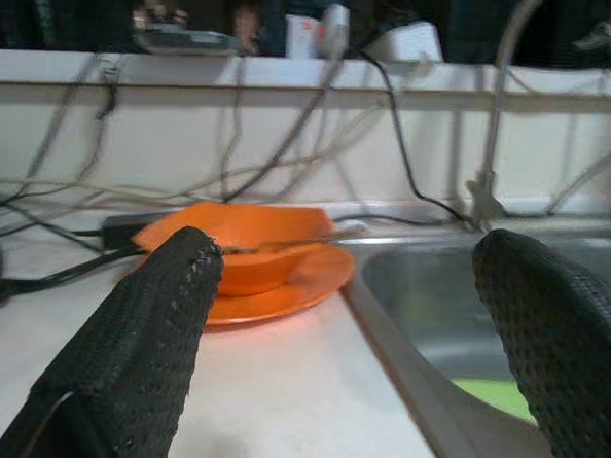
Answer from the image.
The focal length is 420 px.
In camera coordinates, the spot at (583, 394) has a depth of 6.3 centimeters.
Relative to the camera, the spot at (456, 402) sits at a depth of 26.1 centimeters.
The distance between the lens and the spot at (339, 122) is 61.2 centimeters.
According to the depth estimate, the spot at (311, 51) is 60.9 centimeters from the camera.
